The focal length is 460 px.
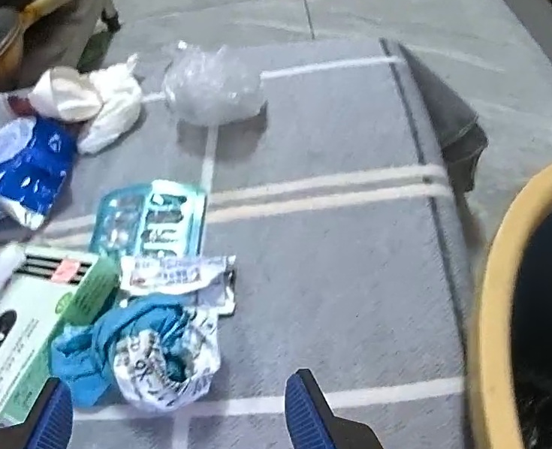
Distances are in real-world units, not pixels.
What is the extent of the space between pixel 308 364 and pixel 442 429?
70mm

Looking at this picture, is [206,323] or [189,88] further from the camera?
[189,88]

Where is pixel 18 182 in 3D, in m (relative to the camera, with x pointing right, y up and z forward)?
(-0.168, 0.031, 0.271)

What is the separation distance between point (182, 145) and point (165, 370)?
0.588ft

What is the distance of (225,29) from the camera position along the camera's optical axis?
0.85m

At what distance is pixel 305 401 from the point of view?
0.339ft

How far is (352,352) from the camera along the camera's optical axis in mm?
209

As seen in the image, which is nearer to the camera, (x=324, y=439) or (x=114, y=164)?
(x=324, y=439)

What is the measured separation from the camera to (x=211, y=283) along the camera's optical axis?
228 millimetres

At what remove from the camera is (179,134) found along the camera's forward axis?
32.0 centimetres

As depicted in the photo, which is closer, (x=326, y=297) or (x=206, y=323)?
(x=206, y=323)

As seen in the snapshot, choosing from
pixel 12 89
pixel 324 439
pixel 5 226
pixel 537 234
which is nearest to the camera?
pixel 324 439

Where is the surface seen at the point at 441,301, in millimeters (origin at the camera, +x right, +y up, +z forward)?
(84, -36, 218)

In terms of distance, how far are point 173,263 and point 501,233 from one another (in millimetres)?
163

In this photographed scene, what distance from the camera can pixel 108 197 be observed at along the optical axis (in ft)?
0.92

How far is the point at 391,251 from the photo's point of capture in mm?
240

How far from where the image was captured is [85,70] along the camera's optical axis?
83.6 cm

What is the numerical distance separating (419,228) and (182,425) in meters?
0.16

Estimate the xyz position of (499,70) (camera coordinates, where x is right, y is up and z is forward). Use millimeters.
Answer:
(392, 265, 699)

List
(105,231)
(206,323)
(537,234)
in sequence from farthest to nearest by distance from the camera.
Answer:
(105,231) > (537,234) > (206,323)

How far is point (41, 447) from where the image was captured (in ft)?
0.26

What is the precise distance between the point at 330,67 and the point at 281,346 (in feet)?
0.73

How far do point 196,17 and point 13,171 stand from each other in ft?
2.46
